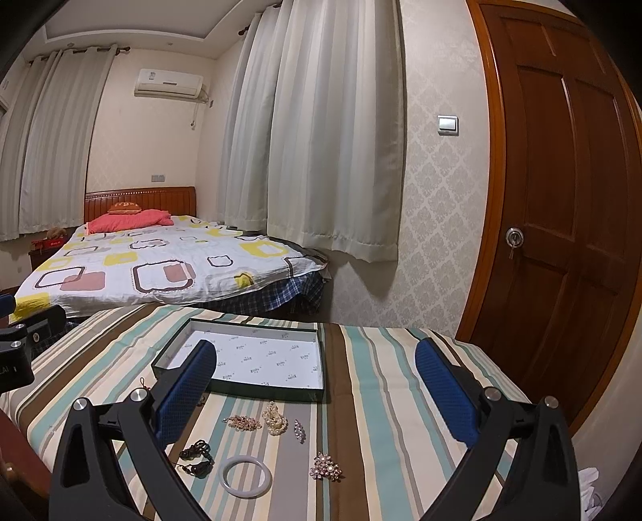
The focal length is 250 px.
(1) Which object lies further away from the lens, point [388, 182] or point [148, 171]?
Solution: point [148, 171]
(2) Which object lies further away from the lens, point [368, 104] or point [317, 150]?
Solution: point [317, 150]
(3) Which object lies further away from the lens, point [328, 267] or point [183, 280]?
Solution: point [328, 267]
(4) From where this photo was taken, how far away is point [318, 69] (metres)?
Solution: 0.955
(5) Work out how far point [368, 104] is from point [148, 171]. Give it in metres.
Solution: 2.565
